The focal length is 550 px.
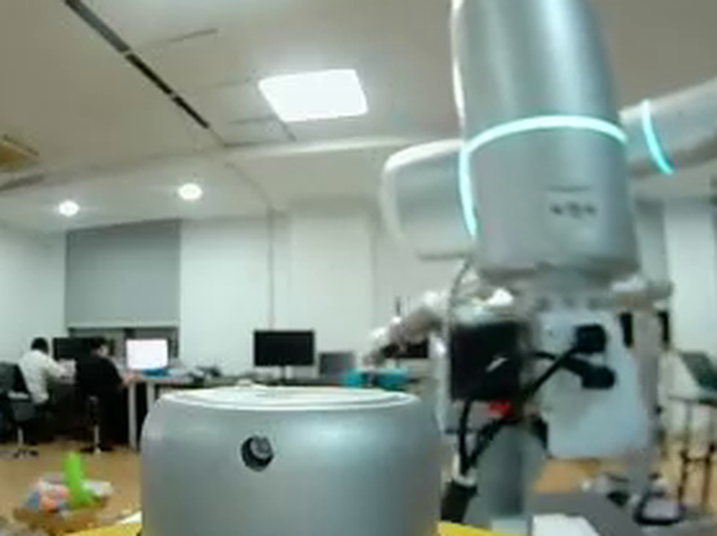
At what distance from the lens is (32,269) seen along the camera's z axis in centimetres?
519.1

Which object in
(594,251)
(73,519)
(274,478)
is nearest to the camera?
(274,478)

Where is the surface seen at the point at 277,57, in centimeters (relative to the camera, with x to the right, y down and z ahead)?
(-44.7, -122.2, 297.8)

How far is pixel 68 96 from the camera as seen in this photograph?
3.032 metres

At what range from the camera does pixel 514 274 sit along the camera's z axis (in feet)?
0.909

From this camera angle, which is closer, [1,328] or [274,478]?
[274,478]

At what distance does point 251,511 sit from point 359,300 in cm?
509.0

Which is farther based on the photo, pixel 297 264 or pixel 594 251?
pixel 297 264

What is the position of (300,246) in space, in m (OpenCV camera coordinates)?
(-0.557, -0.212, 5.258)

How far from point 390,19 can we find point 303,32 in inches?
18.60

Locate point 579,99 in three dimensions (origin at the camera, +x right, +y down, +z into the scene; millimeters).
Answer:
(121, -92, 271)

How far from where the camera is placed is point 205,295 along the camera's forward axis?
17.165 feet

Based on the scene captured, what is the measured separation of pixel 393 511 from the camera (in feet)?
0.241

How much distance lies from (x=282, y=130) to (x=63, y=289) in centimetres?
342.9

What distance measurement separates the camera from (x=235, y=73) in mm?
3110

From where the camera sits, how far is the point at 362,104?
3625mm

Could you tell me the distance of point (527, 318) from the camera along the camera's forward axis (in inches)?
10.69

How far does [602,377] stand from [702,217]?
218.19 inches

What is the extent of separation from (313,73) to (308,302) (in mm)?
2518

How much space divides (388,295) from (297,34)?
2868 mm

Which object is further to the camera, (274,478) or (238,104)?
(238,104)

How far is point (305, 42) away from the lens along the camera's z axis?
9.341ft

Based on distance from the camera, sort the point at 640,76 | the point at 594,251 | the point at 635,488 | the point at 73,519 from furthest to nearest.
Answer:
the point at 640,76, the point at 73,519, the point at 635,488, the point at 594,251
